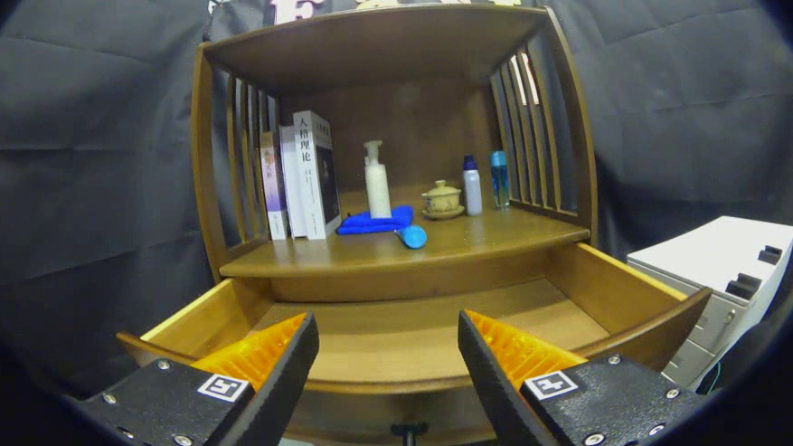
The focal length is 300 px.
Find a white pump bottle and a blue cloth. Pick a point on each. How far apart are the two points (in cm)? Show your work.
White pump bottle: at (374, 169), depth ≈ 59.2 cm
Blue cloth: at (359, 223), depth ≈ 56.0 cm
Offset across the image ≈ 12.4 cm
Depth offset = 59.2 - 56.0 = 3.2 cm
Distance = sqrt(offset across the image^2 + depth offset^2) = sqrt(12.4^2 + 3.2^2) = 12.8 cm
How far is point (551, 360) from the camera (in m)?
0.081
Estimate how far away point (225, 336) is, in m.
0.305
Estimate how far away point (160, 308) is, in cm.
66.5
